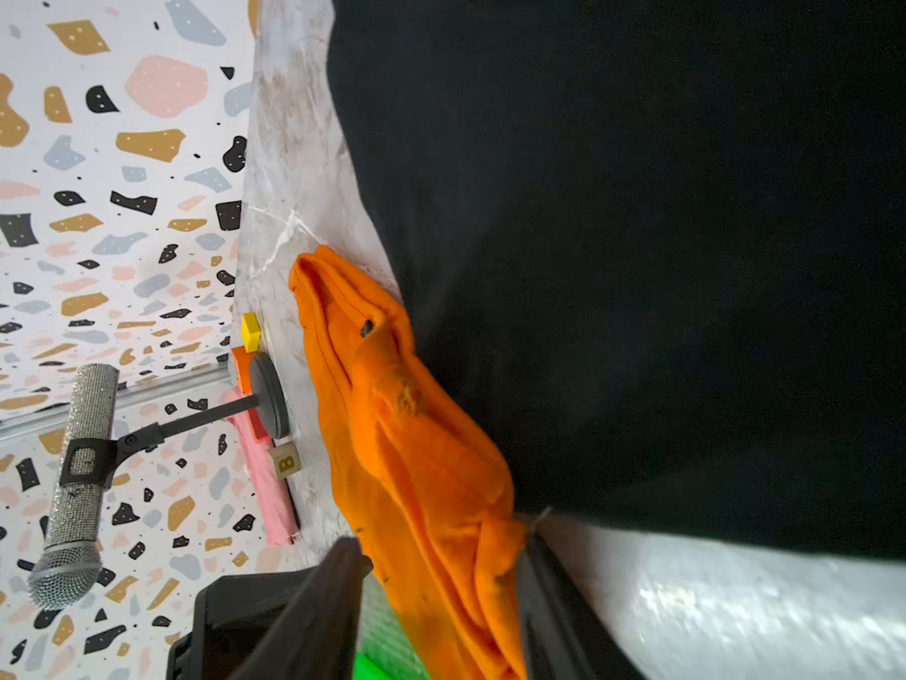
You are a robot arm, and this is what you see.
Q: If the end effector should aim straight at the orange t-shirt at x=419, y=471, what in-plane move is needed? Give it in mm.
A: Left by 7 mm; up by 2 mm.
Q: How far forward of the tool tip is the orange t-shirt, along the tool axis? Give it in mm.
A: 24 mm.
